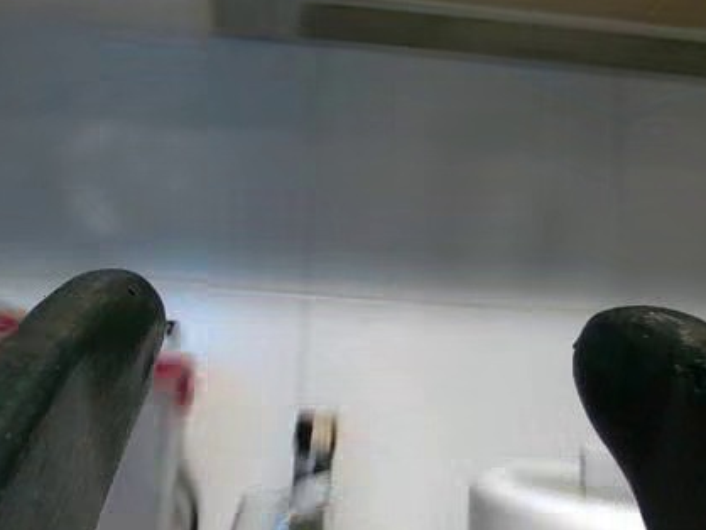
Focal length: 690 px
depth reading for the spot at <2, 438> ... 5.9 centimetres
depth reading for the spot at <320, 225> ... 61.9 centimetres
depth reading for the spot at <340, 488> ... 56.5 centimetres
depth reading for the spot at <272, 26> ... 61.4 centimetres
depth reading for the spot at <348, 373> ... 59.2 centimetres
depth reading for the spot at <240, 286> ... 60.0 centimetres
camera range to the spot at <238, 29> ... 62.5 centimetres
